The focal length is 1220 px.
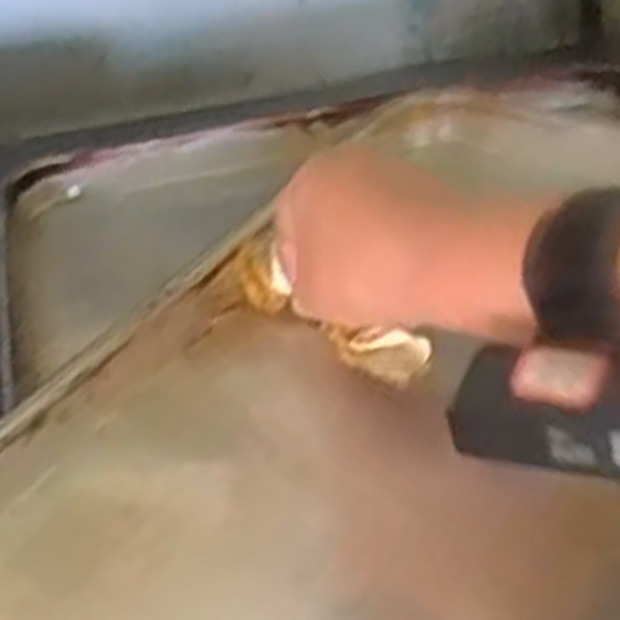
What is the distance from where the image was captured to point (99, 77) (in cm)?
112.7

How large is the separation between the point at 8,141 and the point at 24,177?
479 millimetres

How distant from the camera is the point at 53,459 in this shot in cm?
47.4

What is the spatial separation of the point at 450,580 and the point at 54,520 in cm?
14.4

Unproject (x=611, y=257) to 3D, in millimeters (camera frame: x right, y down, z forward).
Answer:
(94, -16, 377)

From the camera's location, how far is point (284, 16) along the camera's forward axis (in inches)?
45.22

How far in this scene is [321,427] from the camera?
49.7 centimetres

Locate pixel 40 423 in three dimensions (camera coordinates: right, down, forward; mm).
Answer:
(-102, 42, 475)

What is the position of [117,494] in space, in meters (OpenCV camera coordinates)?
(-0.071, 0.068, 0.464)

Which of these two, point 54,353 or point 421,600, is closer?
point 421,600

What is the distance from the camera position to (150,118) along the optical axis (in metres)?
1.166

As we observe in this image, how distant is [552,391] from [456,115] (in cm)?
31.5

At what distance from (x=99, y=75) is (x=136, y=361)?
0.674m

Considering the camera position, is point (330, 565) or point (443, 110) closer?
point (330, 565)

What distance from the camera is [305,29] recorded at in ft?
3.801

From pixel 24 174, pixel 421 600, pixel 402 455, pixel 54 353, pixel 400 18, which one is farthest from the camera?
pixel 400 18

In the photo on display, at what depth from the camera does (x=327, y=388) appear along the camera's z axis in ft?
1.686

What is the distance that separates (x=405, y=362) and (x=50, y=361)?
0.203m

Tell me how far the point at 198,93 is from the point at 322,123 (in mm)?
431

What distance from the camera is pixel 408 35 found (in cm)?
118.4

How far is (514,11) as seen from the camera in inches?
46.83

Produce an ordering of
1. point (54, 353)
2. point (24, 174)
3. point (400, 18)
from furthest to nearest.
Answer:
point (400, 18)
point (24, 174)
point (54, 353)

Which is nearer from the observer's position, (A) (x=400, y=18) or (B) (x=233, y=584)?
(B) (x=233, y=584)
